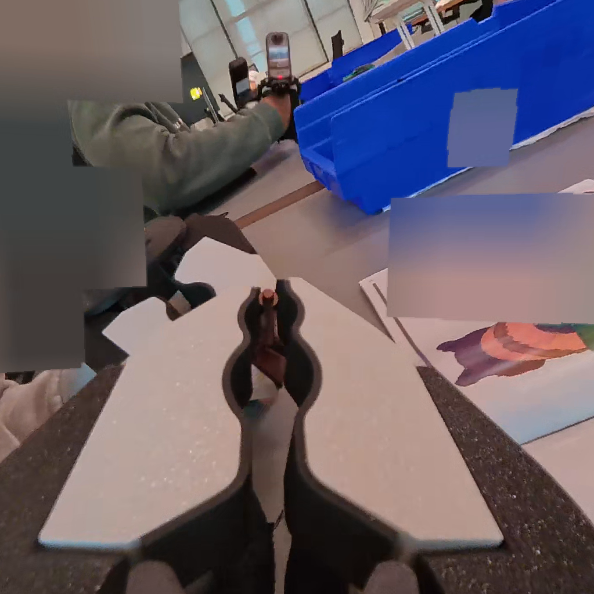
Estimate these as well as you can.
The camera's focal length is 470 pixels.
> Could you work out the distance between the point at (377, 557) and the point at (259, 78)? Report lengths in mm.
Close to 1232 millimetres.
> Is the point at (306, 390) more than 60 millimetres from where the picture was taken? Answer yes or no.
yes
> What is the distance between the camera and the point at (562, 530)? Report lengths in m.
About 0.065 metres from the camera.
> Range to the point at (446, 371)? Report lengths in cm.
It's 23.4 centimetres away.
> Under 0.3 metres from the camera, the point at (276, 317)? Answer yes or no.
yes
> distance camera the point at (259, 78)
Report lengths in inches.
Approximately 45.5 inches.
